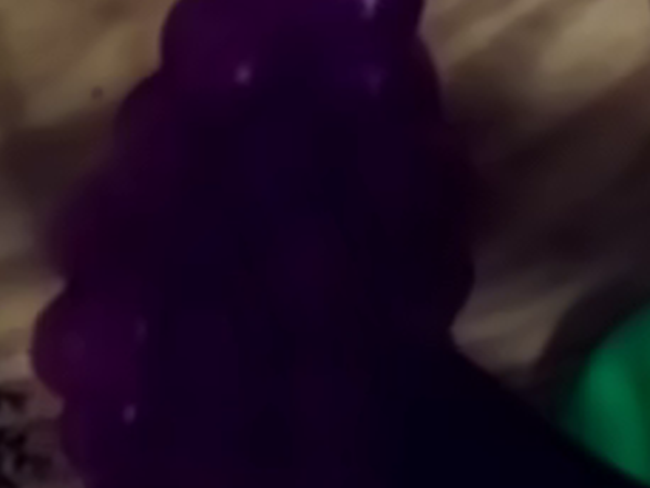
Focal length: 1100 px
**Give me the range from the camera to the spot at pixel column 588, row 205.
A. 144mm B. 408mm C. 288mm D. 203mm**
D

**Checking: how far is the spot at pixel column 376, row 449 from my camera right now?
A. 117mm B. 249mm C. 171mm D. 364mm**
C

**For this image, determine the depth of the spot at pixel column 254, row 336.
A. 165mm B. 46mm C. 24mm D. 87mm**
A

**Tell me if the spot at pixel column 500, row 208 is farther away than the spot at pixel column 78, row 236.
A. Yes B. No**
A

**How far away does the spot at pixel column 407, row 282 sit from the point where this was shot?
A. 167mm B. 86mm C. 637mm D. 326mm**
A

